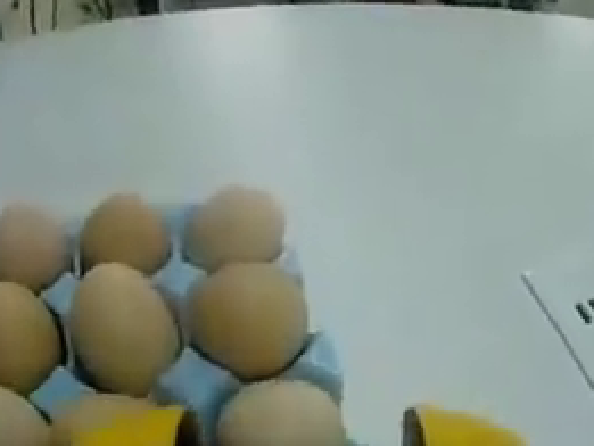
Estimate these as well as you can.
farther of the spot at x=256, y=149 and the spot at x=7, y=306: The spot at x=256, y=149.
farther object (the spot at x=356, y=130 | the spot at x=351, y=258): The spot at x=356, y=130.
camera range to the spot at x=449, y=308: 8.8 in.
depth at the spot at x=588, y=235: 10.5 in.
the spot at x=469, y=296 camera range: 9.0 in.
